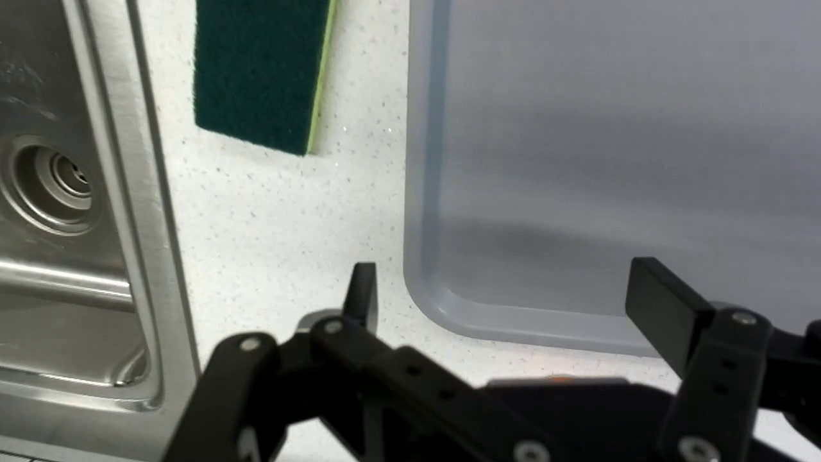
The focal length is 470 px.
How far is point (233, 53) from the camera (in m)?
0.26
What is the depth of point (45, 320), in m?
0.50
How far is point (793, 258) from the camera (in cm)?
29.2
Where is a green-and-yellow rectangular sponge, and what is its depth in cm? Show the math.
Position in the image: (260, 50)
Endpoints: (195, 72), (322, 77)
Size in pixels = sqrt((322 - 195)^2 + (77 - 72)^2) = 127 px
Physical size: about 7.3 cm
Depth = focal length * physical size / size in pixels = 470 * 7.3 / 127 = 27.0 cm
